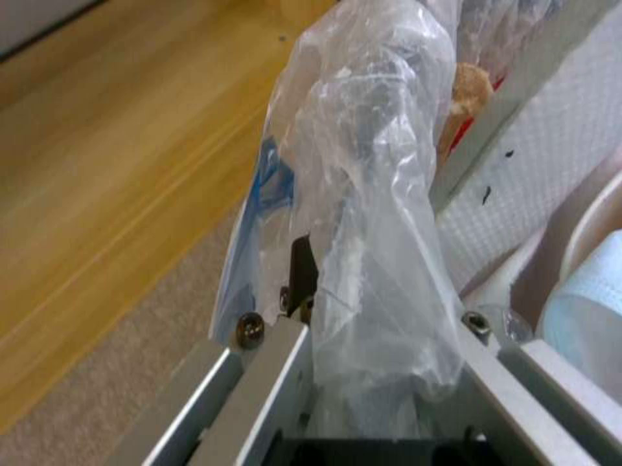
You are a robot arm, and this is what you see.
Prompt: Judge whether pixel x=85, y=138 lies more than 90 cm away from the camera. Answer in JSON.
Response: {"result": false}

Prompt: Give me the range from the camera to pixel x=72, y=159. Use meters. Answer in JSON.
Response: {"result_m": 0.408}

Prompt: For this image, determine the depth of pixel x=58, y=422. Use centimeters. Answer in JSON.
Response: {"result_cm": 35.6}

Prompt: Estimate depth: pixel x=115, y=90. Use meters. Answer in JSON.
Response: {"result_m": 0.462}

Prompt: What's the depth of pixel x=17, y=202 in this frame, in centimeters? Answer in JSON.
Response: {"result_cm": 38.2}

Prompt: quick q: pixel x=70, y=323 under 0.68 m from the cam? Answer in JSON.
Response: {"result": true}

